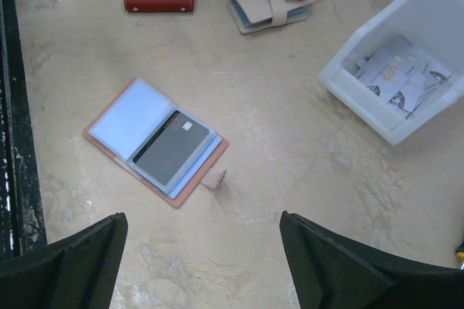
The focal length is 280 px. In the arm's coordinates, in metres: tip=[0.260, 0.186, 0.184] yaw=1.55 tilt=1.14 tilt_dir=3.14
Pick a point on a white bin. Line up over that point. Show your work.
White bin: pixel (434, 22)
Going straight down, the gripper lands at: (209, 253)
Error right in the image ~ 0.291 m
Error up in the image ~ 0.270 m
Image right, in the arm's axes = (cos(yaw), sin(yaw)) = (cos(1.55), sin(1.55)) = (0.021, 1.000)
Image up, in the arm's axes = (-sin(yaw), cos(yaw)) = (-1.000, 0.021)
Move = error right * image right + error up * image up = 0.291 * (0.021, 1.000) + 0.270 * (-1.000, 0.021) = (-0.264, 0.297) m
Target = tip + move = (0.260, 0.186) + (-0.264, 0.297) = (-0.004, 0.483) m
Distance to move = sqrt((-0.264)**2 + 0.297**2) = 0.397 m
Lined up before the move (within 0.02 m)? 0.397 >= 0.02, so no
